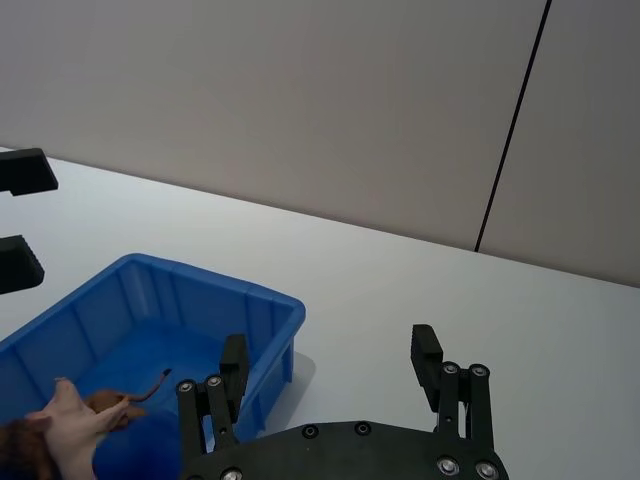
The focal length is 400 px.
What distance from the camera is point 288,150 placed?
54.1cm

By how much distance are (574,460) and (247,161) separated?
493 mm

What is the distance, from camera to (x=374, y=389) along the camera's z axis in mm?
327

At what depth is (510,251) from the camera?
1.600 ft

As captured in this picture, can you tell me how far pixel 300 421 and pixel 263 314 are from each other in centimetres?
8.7

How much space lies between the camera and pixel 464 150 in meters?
0.450

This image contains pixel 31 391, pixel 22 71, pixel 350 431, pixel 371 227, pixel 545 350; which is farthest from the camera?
pixel 22 71

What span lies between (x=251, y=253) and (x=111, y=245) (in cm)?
17.7

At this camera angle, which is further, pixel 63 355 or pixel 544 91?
pixel 544 91

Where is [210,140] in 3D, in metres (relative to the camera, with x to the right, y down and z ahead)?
(-0.159, -0.147, 0.579)

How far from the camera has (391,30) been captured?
42.0cm

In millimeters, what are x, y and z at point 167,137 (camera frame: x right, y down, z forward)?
(-233, -159, 605)

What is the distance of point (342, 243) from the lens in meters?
0.507

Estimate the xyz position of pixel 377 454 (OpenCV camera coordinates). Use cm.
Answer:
(1.6, 5.9, 10.8)

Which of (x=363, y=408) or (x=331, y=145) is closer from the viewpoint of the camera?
(x=363, y=408)

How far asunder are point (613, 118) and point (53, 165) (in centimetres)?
80.3

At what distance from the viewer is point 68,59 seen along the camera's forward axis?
1.975ft

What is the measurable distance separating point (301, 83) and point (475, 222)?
10.88 inches

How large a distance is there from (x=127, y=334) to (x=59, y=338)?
0.229 ft

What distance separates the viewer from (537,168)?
0.428 metres

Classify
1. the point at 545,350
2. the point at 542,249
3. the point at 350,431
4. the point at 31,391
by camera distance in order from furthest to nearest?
the point at 542,249 > the point at 545,350 > the point at 31,391 > the point at 350,431

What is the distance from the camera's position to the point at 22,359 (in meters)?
0.272
